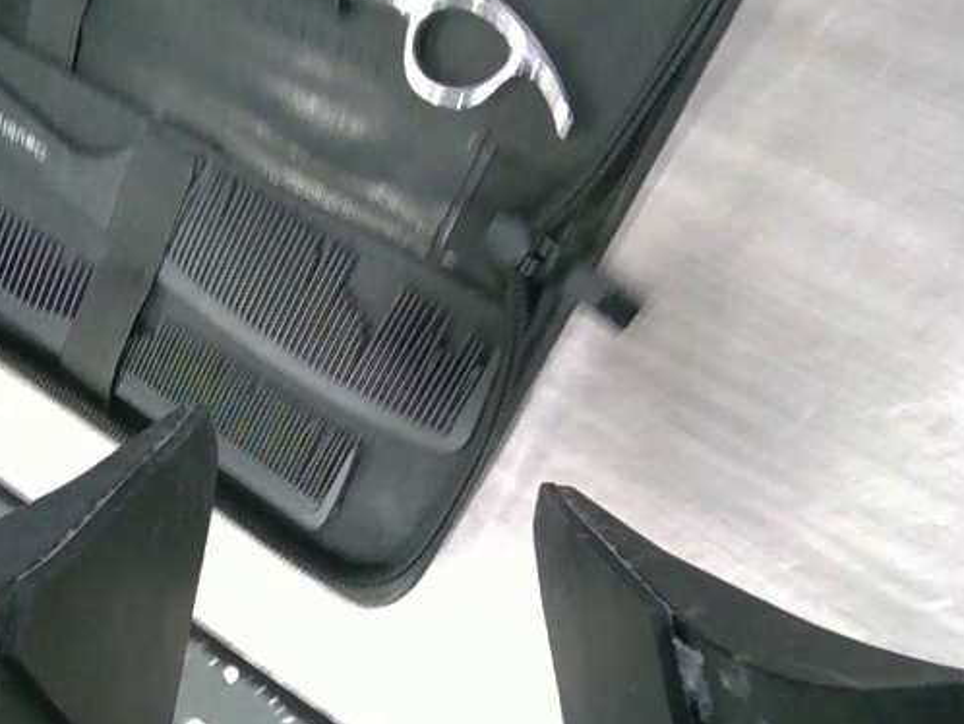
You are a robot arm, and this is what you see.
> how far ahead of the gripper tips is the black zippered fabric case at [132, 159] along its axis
4.8 inches
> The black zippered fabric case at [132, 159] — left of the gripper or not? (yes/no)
Yes
